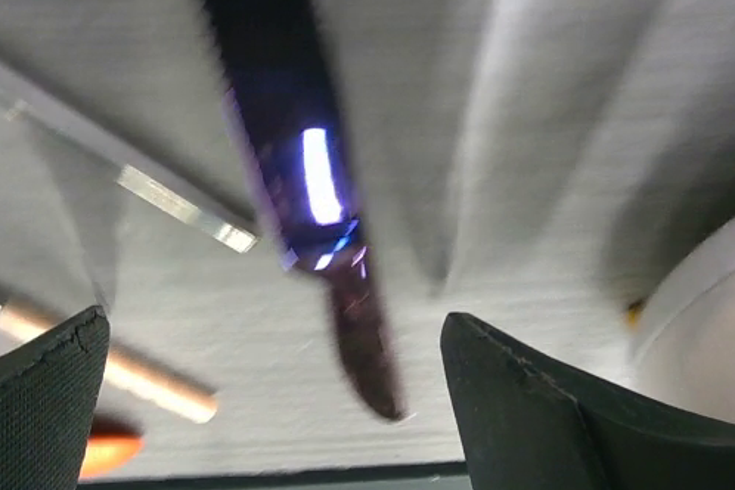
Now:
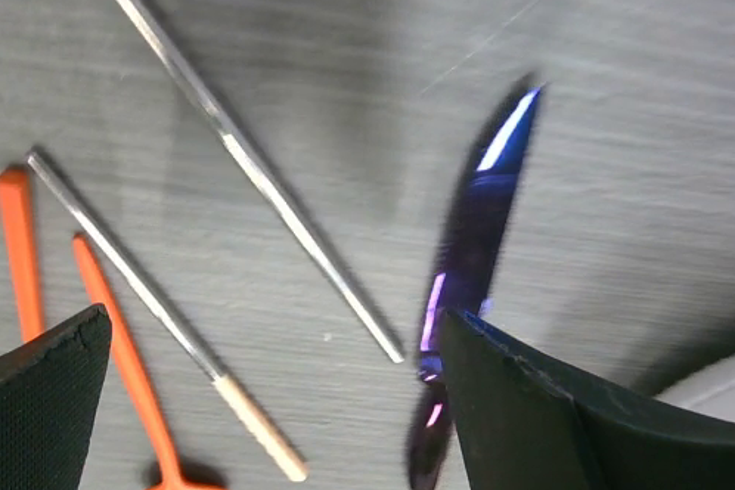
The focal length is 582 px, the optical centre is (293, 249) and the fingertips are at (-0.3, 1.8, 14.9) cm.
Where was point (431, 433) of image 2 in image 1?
[358, 342]
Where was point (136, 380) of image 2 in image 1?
out of view
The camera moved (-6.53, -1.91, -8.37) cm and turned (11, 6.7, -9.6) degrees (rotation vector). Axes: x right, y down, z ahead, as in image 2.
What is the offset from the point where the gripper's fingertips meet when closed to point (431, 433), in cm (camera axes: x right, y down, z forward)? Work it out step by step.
In image 1: (358, 342)
Lens distortion: small
Corrected for the turn = (358, 342) rotated by (-11, -6.7, 9.6) degrees = (265, 465)
Shift in x = 265 − 431 = -166 px
Pixels from centre = 265 − 293 = -28 px
Depth = (focal length × move right − pixels from centre × move ahead) ÷ shift = (582 × (-6.53) − (-28) × (-8.37)) ÷ (-166) = (-3800.46 − 234.36) ÷ (-166) = -4034.82 ÷ (-166) = 24.3 cm
Right of the camera = (x − centre x) × depth ÷ focal length = (431 − 293) × 24.3 ÷ 582 = 5.8 cm
Down from the camera = (y − centre y) × depth ÷ focal length = (433 − 249) × 24.3 ÷ 582 = 7.7 cm
From the fingertips = (right, down, depth) − fingertips = (5.8, 7.7, 24.3) − (-0.3, 1.8, 14.9) = (6.1, 5.9, 9.4) cm
Between the fingers? no
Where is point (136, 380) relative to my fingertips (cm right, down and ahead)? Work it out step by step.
In image 1: out of view, so can't triangulate
Depth ≈ 21.2 cm
Right of the camera = (x − centre x) × depth ÷ focal length = (136 − 293) × 21.2 ÷ 582 = -5.7 cm
Down from the camera = (y − centre y) × depth ÷ focal length = (380 − 249) × 21.2 ÷ 582 = 4.8 cm
From the fingertips = (right, down, depth) − fingertips = (-5.7, 4.8, 21.2) − (-0.3, 1.8, 14.9) = (-5.4, 3.0, 6.3) cm
Between the fingers? no
